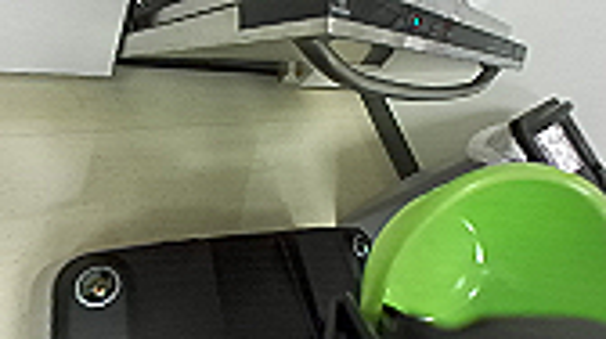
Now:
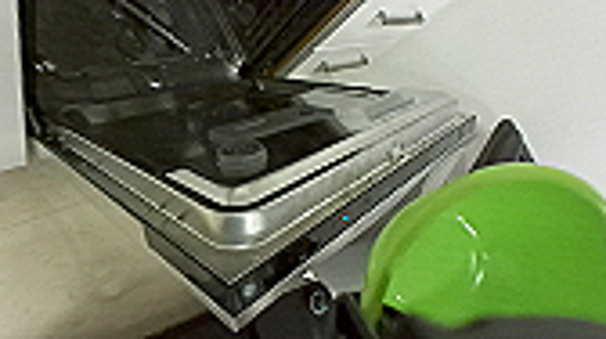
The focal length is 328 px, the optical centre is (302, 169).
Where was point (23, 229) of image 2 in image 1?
[95, 138]
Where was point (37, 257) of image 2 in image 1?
[102, 165]
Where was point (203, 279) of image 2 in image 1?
[297, 8]
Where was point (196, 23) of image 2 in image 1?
out of view
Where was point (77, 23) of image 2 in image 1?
out of view
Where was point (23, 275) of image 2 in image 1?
[88, 176]
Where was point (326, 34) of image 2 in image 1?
out of view
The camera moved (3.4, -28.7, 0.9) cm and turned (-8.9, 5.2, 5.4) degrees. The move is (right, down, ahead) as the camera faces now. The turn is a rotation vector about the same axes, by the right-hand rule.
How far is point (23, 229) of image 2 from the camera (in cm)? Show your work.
In image 1: (95, 138)
Lens distortion: small
Without the rotation = (95, 138) rotated by (8.9, -5.2, -5.4) degrees = (40, 105)
Shift in y = 105 - 229 = -124 px
Pixels from centre = 105 - 169 = -64 px
Depth = (focal length * move down - pixels from centre * move ahead) / shift = (328 * (-28.7) - (-64) * 0.9) / (-124) = (-9413.6 - (-57.6)) / (-124) = -9356 / (-124) = 75.5 cm
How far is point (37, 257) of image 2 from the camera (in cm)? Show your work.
In image 1: (102, 165)
Lens distortion: small
Without the rotation = (102, 165) rotated by (8.9, -5.2, -5.4) degrees = (54, 134)
Shift in y = 134 - 257 = -123 px
Pixels from centre = 134 - 169 = -35 px
Depth = (focal length * move down - pixels from centre * move ahead) / shift = (328 * (-28.7) - (-35) * 0.9) / (-123) = (-9413.6 - (-31.5)) / (-123) = -9382.1 / (-123) = 76.3 cm
